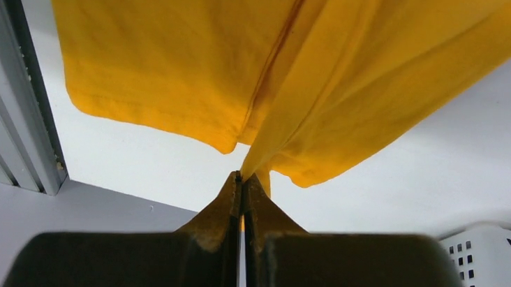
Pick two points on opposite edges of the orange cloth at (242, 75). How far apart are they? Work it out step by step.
Real size ≈ 23.6 cm
Opposite edges: (65, 75), (482, 75)
Size in the image = 482 - 65 = 417 px
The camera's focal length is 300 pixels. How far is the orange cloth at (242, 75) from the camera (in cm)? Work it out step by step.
Distance from the camera = focal length × real size / size in the image = 300 × 23.6 / 417 = 17.0 cm
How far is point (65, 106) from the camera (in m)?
0.229
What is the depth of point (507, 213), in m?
0.275
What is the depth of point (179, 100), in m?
0.196
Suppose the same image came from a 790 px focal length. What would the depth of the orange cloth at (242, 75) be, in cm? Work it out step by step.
Distance from the camera = focal length × real size / size in the image = 790 × 23.6 / 417 = 44.7 cm
